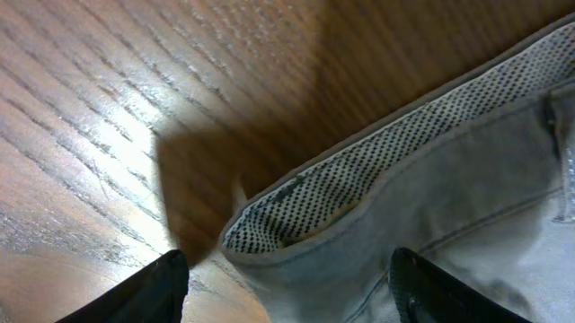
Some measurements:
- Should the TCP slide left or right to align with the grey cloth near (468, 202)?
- For the grey cloth, it's right.
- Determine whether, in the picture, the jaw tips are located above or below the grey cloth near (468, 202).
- The jaw tips appear below the grey cloth near (468, 202) in the picture.
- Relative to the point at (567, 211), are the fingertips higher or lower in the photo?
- The fingertips are lower in the photo.
